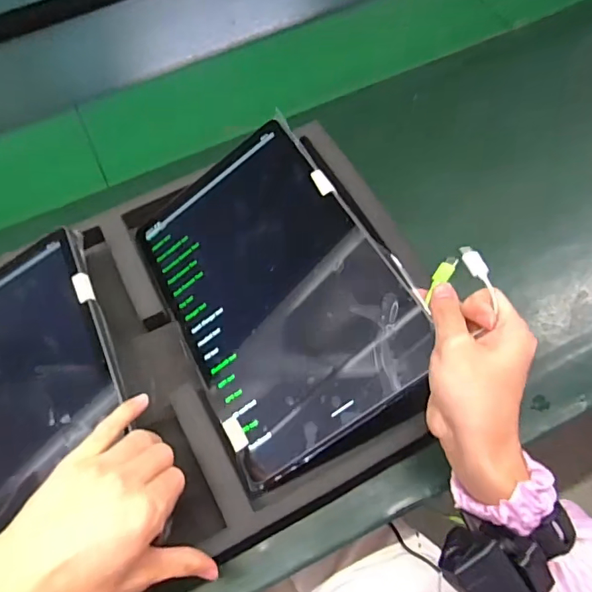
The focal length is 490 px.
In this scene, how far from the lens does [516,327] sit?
1.002ft

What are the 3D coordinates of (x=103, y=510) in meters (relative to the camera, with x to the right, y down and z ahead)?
(-0.104, 0.116, 0.262)

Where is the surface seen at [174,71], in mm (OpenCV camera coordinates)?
(-145, -265, 582)

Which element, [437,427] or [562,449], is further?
[562,449]

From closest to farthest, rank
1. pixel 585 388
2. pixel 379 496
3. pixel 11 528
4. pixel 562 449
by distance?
1. pixel 11 528
2. pixel 379 496
3. pixel 585 388
4. pixel 562 449

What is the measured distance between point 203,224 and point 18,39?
446mm

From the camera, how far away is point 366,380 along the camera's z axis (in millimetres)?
333

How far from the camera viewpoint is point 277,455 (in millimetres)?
345

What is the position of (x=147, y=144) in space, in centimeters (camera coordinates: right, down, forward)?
(-15.8, -16.1, 52.2)

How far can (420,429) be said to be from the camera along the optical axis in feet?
1.100

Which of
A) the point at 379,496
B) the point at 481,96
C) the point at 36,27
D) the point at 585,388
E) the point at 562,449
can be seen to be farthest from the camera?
the point at 562,449

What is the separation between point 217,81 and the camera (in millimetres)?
561

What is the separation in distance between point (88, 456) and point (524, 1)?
685 mm

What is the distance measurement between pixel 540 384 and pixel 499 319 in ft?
0.429

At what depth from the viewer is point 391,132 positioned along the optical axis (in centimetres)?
52.7

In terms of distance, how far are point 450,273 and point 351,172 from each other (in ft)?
0.502

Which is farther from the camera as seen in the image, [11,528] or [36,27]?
[36,27]

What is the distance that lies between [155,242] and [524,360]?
31.2cm

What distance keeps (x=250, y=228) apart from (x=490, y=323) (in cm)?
19.6

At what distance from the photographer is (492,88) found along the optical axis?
1.758 ft

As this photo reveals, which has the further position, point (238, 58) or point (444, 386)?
point (238, 58)

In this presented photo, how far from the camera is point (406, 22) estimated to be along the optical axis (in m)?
0.597

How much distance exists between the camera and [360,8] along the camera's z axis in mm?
626
